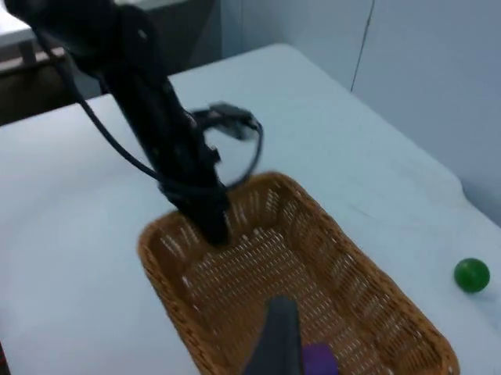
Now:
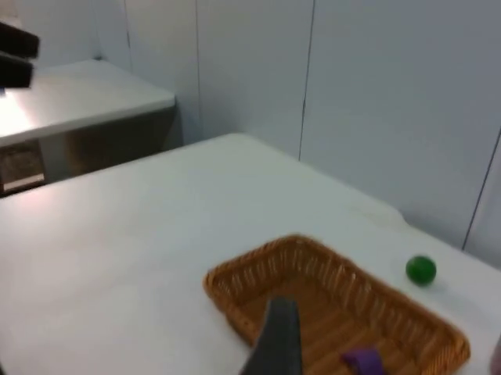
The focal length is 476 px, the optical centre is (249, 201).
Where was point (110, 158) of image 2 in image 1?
hidden
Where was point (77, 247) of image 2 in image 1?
[90, 195]
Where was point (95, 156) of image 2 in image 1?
hidden
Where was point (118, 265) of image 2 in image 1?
[132, 225]
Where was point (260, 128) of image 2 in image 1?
[310, 44]
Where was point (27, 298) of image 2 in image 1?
[32, 260]
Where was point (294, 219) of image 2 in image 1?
[334, 181]
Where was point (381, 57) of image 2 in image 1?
out of view
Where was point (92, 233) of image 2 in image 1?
[107, 178]
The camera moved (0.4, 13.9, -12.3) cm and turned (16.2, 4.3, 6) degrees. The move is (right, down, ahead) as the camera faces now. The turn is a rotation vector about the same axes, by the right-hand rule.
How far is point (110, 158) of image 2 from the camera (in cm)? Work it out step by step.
In image 1: hidden, so can't triangulate
Estimated depth ≈ 149.3 cm
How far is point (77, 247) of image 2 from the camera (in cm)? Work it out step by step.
In image 1: (90, 195)
Lens distortion: small
Corrected for the turn = (90, 195) rotated by (-16.2, -4.3, -6) degrees = (49, 355)
Parallax in y = 355 - 247 = 108 px
Pixels from centre = 355 - 201 = 154 px
Depth = (focal length × move down - pixels from centre × move ahead) / parallax = (476 × 13.9 - 154 × (-12.3)) / 108 = (6616.4 - (-1894.2)) / 108 = 8510.6 / 108 = 78.8 cm
